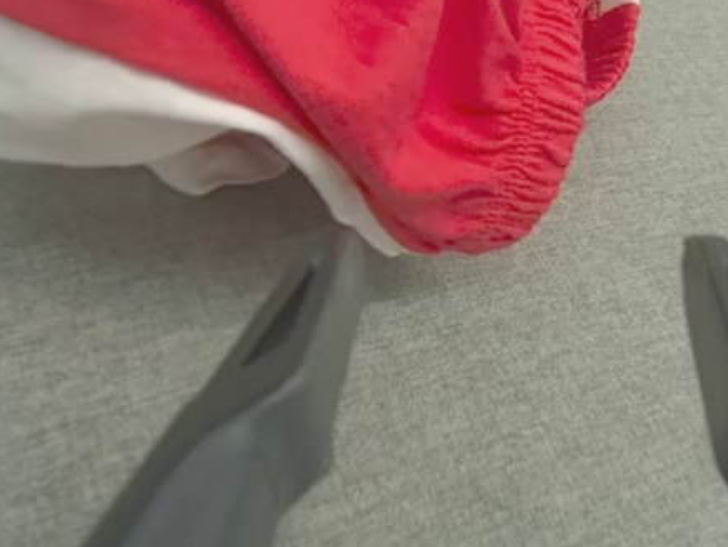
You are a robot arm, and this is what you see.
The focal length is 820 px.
* **camera-to-point 309,292 distance:** 0.100 m
* **farther one between point 235,69 and point 124,289:** Point 124,289
* **point 380,411 depth value:** 0.157 m
* **measured distance point 130,100 to point 212,322:** 0.058 m
